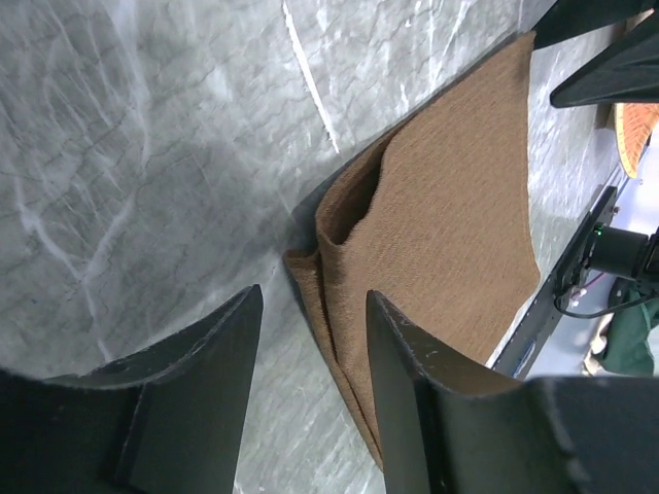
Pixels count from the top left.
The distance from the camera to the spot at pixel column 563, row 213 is 46.1 centimeters.
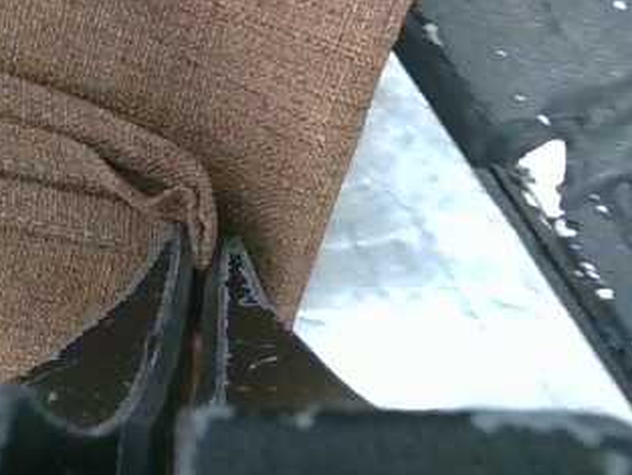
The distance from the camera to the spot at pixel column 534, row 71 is 14.5 centimeters.
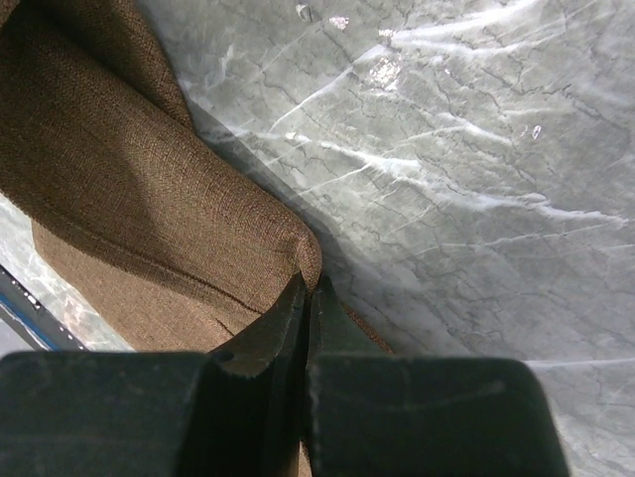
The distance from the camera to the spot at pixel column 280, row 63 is 11.4 centimeters.
